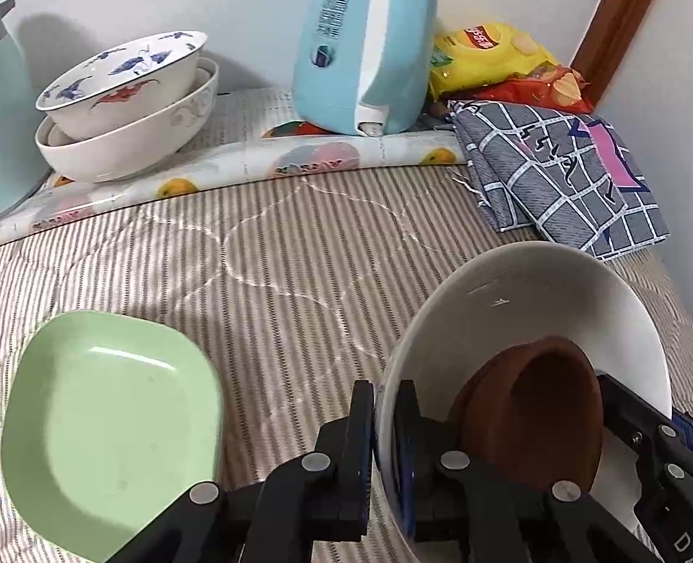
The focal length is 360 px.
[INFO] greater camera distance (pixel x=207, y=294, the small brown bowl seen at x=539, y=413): pixel x=207, y=294
